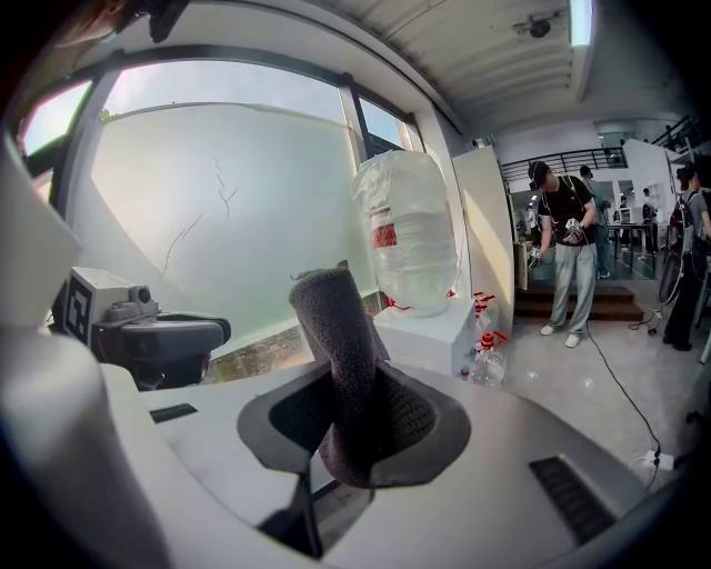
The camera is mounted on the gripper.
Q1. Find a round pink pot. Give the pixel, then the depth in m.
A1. round pink pot not visible

Q2. depth of the cloth
Answer in m.
A2. 0.086 meters

Q3. At what distance from the camera does the small red-capped bottle seen at (486, 357) appear, in m?
A3. 0.769 meters

